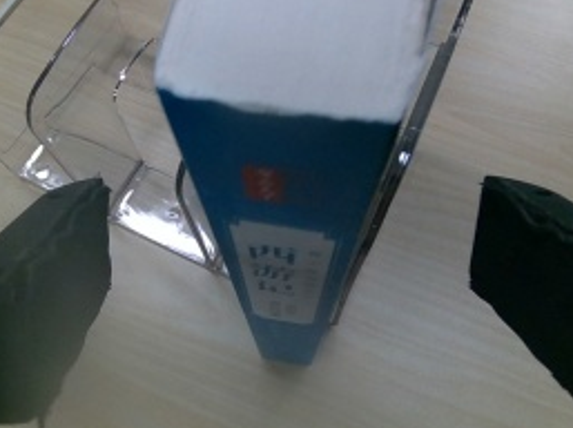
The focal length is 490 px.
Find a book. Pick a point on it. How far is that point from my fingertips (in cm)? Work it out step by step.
Where the fingertips would meet: at (287, 203), depth: about 11.2 cm
Book: at (290, 63), depth: about 5.5 cm
Forward = object depth - fingertip depth = 5.5 - 11.2 = -5.7 cm
Right of the fingertips: about -0.4 cm
Down from the fingertips: about -1.9 cm
Straight-line distance = sqrt(forward^2 + right^2 + down^2) = sqrt((-5.7)^2 + (-0.4)^2 + (-1.9)^2) = 6.0 cm
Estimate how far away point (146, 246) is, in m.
0.306
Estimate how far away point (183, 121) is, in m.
0.059
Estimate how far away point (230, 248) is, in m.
0.101
